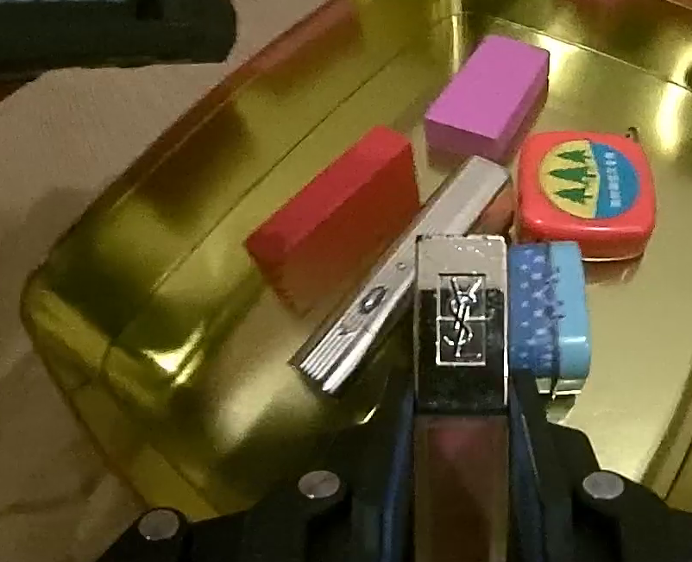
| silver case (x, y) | (399, 284) |
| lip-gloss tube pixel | (462, 396) |
